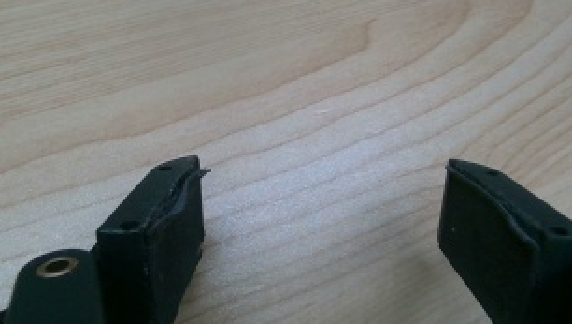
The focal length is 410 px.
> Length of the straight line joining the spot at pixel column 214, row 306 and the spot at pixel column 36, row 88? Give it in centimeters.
9.0
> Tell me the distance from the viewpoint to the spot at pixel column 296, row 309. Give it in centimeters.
10.0
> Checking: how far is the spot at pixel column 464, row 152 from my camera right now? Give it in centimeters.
13.0
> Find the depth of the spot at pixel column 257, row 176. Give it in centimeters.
11.8
